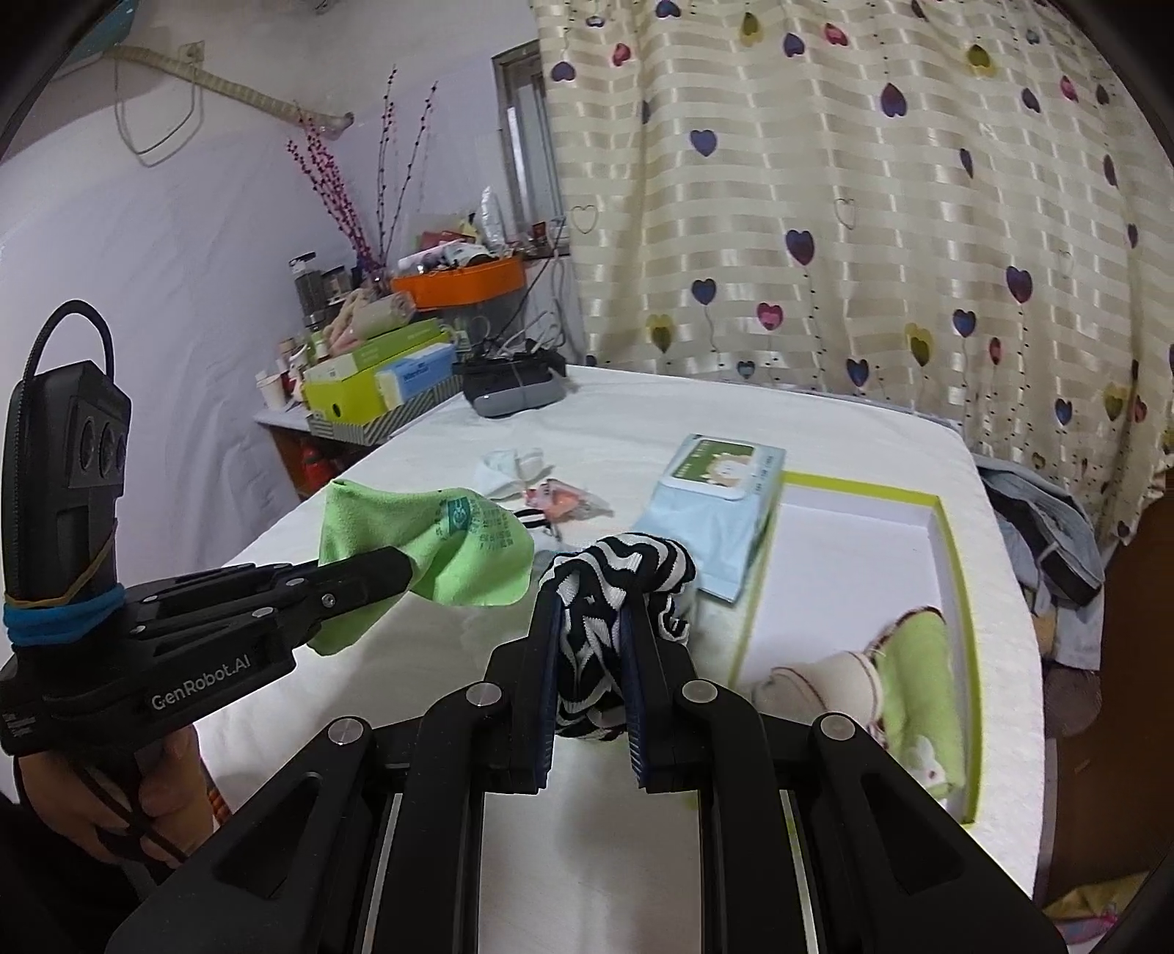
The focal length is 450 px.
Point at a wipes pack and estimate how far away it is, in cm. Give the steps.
Position in the image: (711, 501)
Edge pixels: (655, 488), (762, 528)
Span in the image = √((762 - 655)² + (528 - 488)²) = 114 px
True span ≈ 7.8 cm
Distance = focal length · true span / span in the image = 450 · 7.8 / 114 = 30.8 cm
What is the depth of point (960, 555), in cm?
28.2
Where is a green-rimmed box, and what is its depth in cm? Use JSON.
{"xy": [850, 555], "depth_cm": 31.2}
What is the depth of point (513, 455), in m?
0.430
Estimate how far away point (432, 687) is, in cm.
26.9
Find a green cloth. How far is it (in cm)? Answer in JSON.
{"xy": [470, 555], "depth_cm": 18.1}
